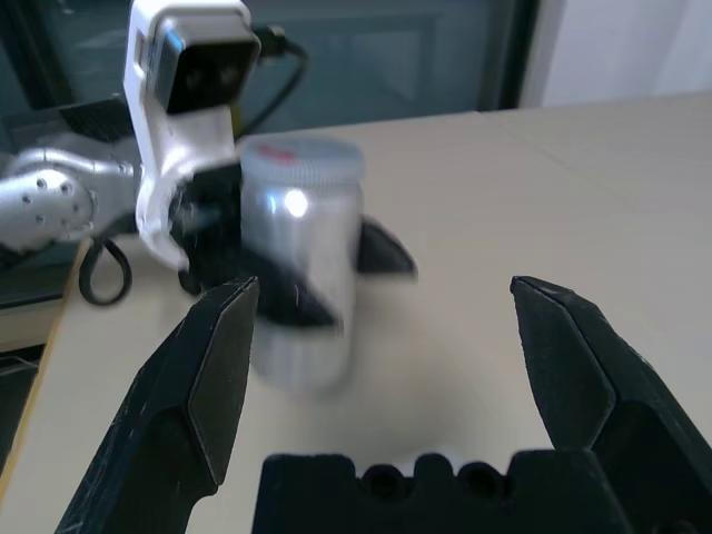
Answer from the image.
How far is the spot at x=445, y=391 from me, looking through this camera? 11.2 in
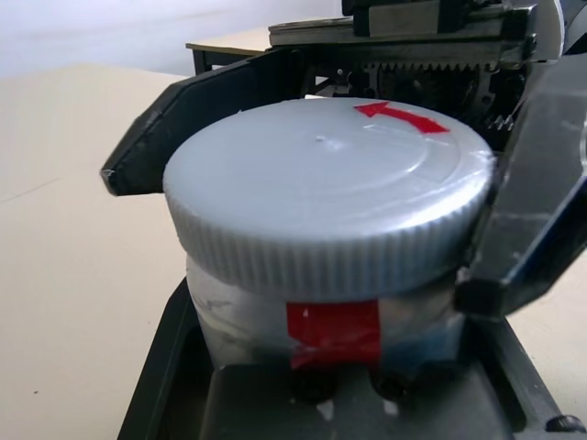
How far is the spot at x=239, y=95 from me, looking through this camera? 4.8 in
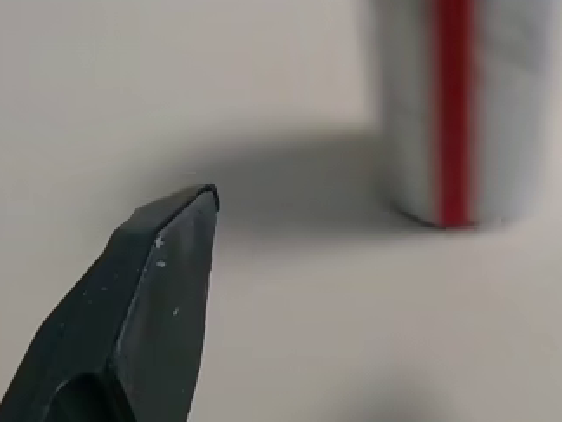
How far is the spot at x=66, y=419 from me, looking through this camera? 3.1 in
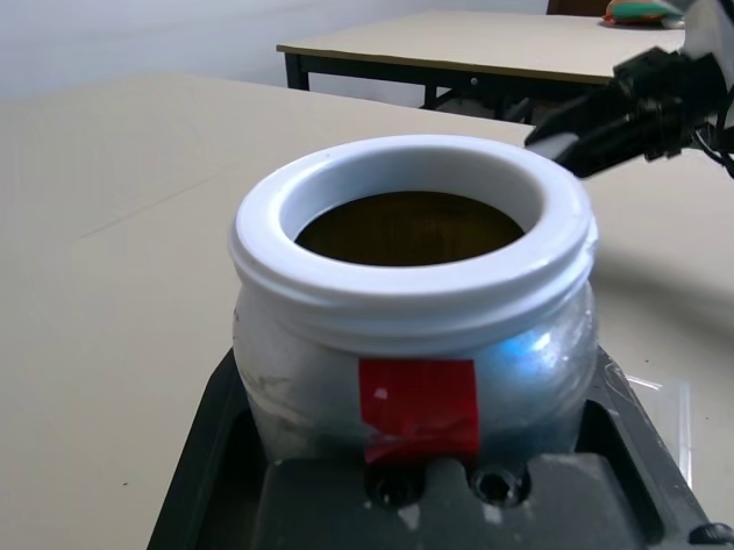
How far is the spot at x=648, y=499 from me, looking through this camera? 2.5 in
